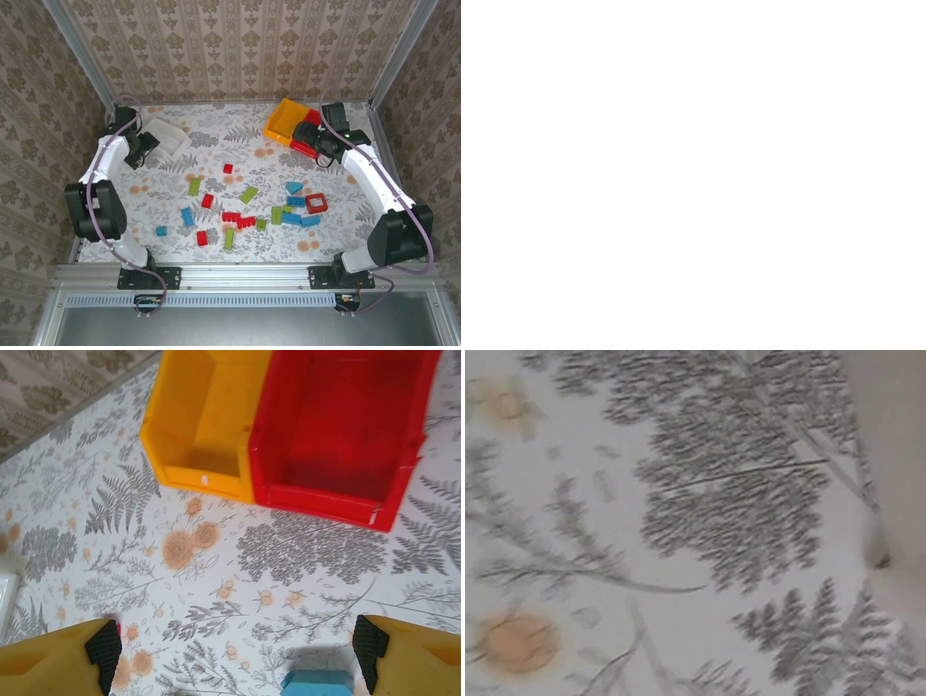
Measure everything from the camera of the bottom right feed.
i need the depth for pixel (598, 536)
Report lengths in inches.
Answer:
Approximately 8.0 inches.
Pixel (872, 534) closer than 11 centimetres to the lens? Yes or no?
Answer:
no
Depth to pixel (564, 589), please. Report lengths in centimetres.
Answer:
20.3 centimetres from the camera.
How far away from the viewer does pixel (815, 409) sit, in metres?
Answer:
0.207 metres.
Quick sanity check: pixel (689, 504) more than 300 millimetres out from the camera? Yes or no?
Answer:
no
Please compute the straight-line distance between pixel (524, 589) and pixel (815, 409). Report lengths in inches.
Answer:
Roughly 4.0 inches.
